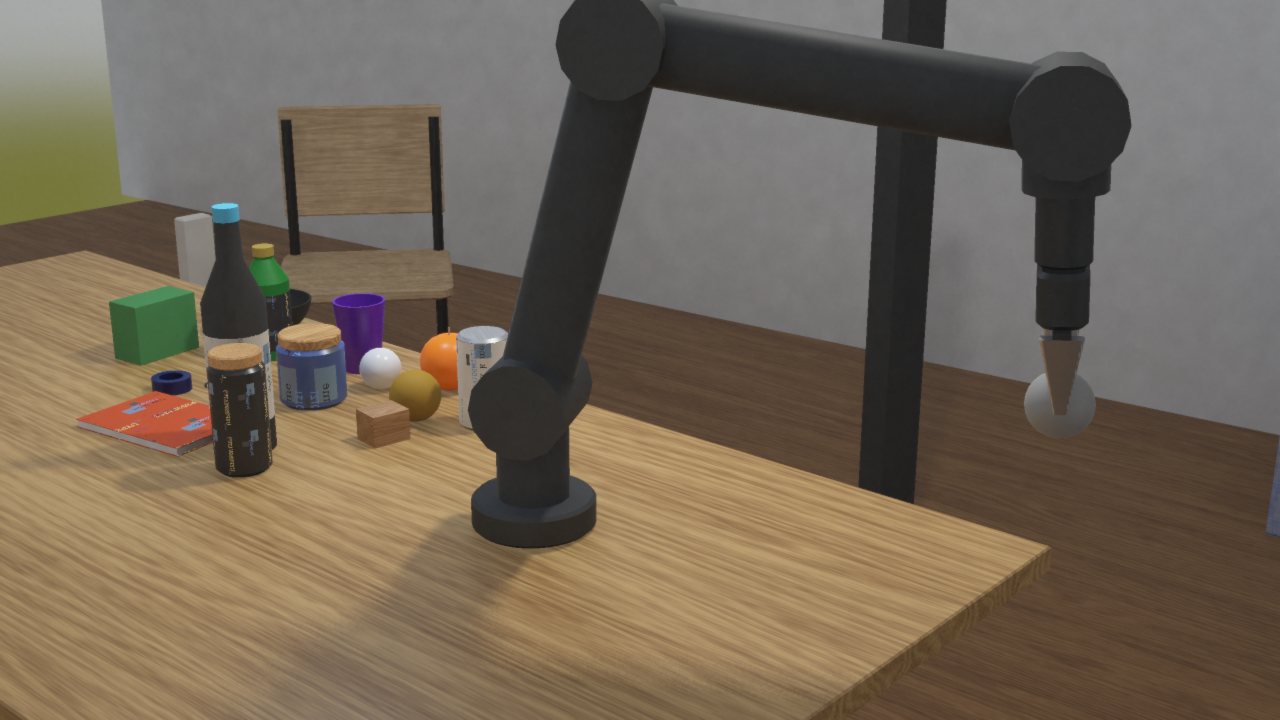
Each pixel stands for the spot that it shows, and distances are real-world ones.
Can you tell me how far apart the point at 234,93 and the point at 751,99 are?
206.93 inches

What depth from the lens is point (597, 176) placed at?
4.729 ft

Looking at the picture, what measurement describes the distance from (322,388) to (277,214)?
4.528 meters

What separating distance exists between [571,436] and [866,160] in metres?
2.868

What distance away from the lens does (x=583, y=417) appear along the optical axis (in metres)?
1.929

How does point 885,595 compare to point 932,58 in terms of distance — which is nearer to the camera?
point 932,58

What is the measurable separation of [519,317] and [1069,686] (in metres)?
1.672

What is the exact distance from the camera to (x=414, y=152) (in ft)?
12.892

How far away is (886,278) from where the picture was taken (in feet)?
9.908

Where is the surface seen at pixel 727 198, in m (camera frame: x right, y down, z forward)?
(0.287, -0.530, 4.876)

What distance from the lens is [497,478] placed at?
1585 millimetres

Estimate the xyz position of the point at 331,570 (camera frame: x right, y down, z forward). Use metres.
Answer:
(-0.312, 0.213, 1.504)

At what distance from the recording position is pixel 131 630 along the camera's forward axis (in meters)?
1.384

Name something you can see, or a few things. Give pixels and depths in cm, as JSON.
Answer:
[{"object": "ball", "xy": [416, 394], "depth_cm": 187.5}, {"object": "jar", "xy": [239, 410], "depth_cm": 170.3}]

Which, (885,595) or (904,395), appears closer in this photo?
(885,595)

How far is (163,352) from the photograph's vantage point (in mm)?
2153

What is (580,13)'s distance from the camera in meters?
1.376
